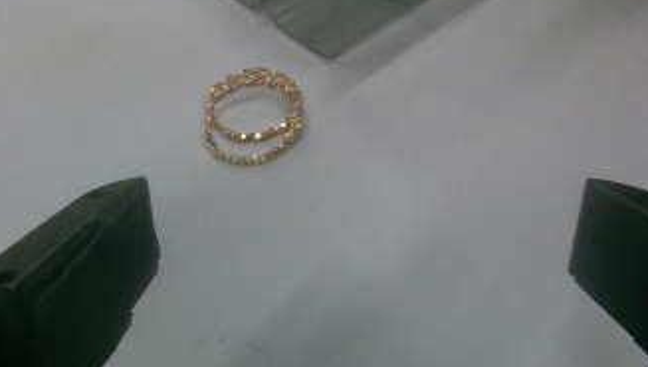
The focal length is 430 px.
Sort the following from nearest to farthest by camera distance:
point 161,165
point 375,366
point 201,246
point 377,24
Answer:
point 375,366 < point 201,246 < point 161,165 < point 377,24

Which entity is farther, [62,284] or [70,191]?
[70,191]

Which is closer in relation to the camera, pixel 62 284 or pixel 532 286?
pixel 62 284

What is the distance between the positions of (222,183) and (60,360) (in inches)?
4.33

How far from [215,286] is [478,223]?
0.310ft

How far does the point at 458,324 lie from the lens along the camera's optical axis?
0.444 ft

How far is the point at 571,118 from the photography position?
181 millimetres

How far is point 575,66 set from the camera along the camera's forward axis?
19.8 cm

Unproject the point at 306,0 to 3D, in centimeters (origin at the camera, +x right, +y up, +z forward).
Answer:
(-0.8, 8.2, 18.8)

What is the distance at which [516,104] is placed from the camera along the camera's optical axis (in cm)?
18.6

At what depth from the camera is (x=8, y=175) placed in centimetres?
17.6

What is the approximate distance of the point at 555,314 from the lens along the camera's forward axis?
13.6 centimetres

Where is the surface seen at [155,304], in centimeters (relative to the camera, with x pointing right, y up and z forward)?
(-5.6, -4.0, 14.2)

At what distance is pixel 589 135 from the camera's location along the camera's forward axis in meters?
0.175

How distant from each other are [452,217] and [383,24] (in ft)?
0.356

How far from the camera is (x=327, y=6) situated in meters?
0.178

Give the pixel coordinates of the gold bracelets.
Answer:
(252, 116)

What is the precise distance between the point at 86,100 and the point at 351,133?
0.419ft
